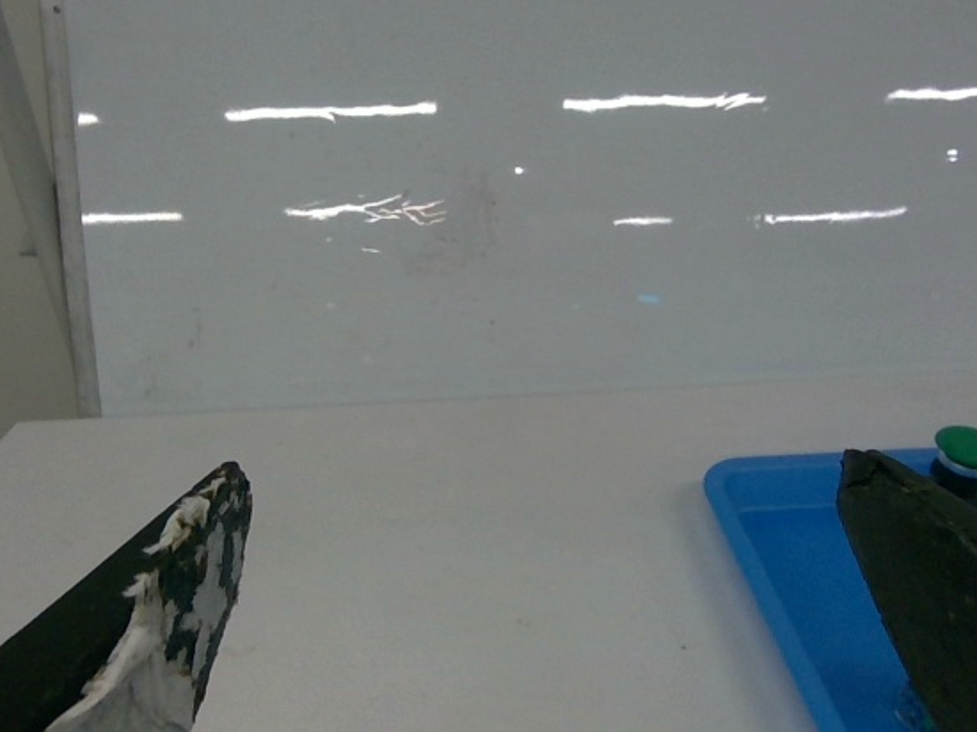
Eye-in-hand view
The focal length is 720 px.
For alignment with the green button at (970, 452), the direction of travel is right.
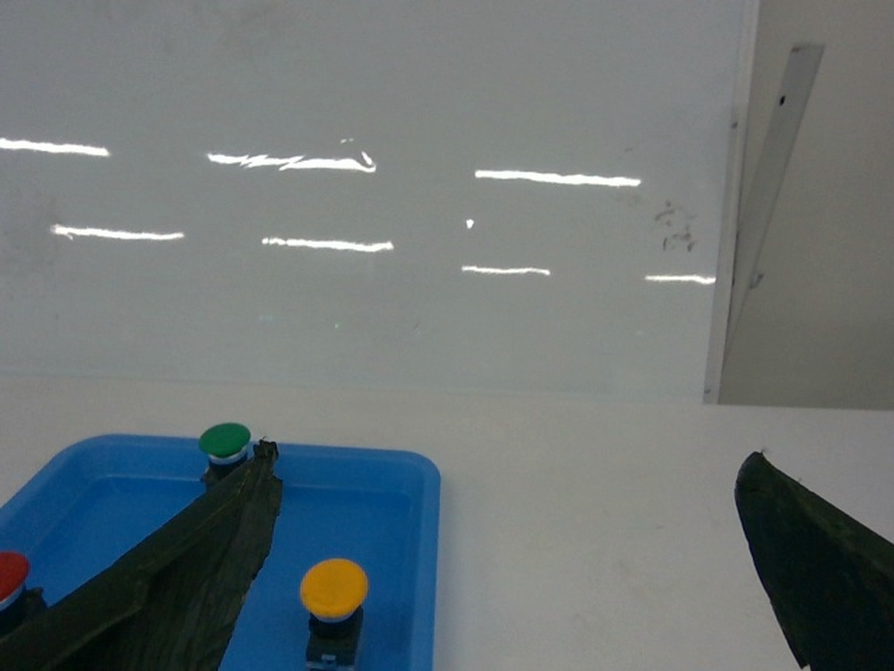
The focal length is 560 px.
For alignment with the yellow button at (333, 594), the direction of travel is left.
